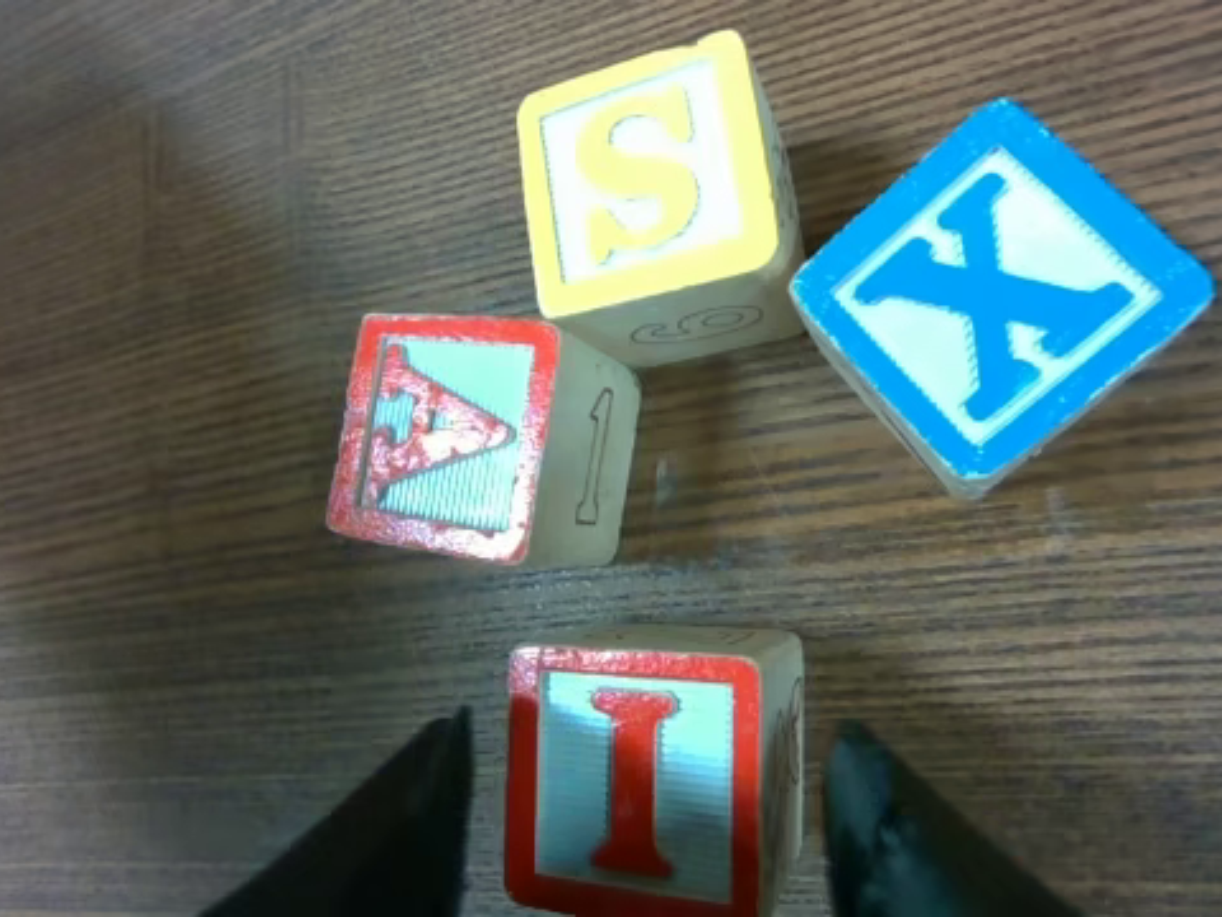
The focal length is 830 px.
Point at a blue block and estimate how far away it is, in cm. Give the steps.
Pixel: (994, 294)
Edges: (899, 179), (1093, 401)
Size in pixels = sqrt((1093 - 899)**2 + (401 - 179)**2) = 295 px
Actual size ~ 3.0 cm
Depth = focal length * actual size / size in pixels = 830 * 3.0 / 295 = 8.4 cm
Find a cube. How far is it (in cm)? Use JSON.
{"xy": [653, 156], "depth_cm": 9.7}
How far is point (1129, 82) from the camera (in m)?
0.108
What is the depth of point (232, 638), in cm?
14.7
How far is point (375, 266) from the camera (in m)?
0.145
